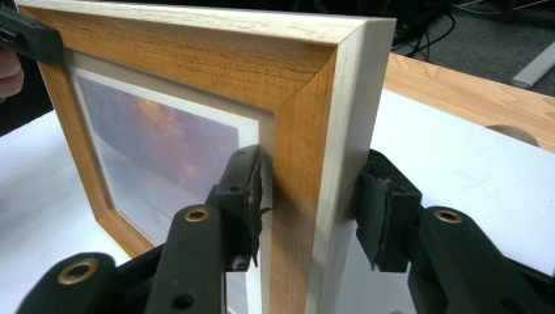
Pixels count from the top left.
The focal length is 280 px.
Can you tell if the spot at (50, 223) is closer to the camera than the spot at (405, 200)?

no

Is it the case that the spot at (289, 98) is closer to the camera than the spot at (418, 160)?

yes

Work out how far the spot at (418, 160) is from the spot at (130, 16). Answer in inches. Leave out the unit.

9.6

Find the depth of the spot at (130, 16). Answer in inches. Leave out the unit.

4.1

